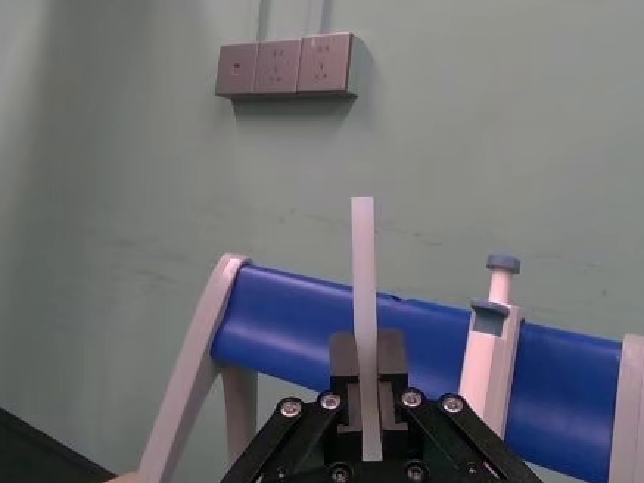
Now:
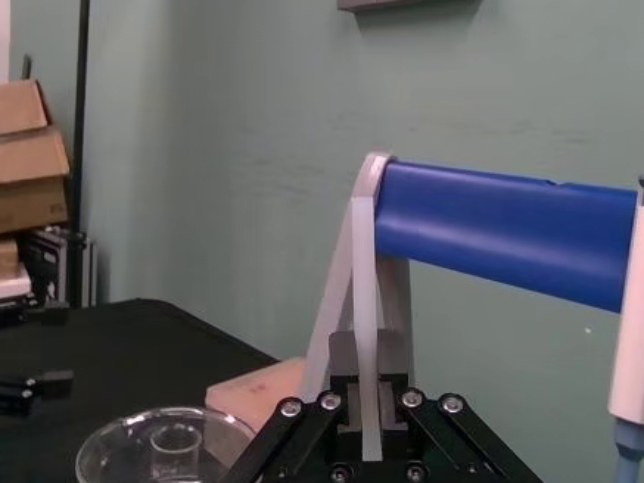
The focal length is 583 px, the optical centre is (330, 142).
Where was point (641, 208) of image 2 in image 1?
[472, 332]
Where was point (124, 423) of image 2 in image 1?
out of view
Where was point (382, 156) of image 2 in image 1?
[237, 259]
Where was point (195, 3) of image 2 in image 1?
[67, 70]
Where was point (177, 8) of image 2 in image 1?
[47, 72]
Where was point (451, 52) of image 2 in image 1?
[322, 148]
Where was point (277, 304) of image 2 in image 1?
[122, 401]
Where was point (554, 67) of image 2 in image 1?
[415, 171]
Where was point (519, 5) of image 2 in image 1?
[387, 110]
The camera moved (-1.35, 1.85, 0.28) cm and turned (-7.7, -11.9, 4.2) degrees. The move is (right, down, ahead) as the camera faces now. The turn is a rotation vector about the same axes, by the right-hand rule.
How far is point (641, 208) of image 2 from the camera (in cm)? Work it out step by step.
In image 1: (472, 332)
Lens distortion: small
Without the rotation = (472, 332) rotated by (7.7, 11.9, -4.2) degrees = (613, 244)
Parallax in y = 244 - 208 = 36 px
Pixels from centre = 244 - 142 = 102 px
Depth = (focal length × move down - pixels from centre × move ahead) / parallax = (583 × 1.85 - 102 × 0.28) / 36 = (1078.55 - 28.56) / 36 = 1049.99 / 36 = 29.2 cm
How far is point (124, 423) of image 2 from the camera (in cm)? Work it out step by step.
In image 1: out of view, so can't triangulate
Depth ≈ 32.9 cm
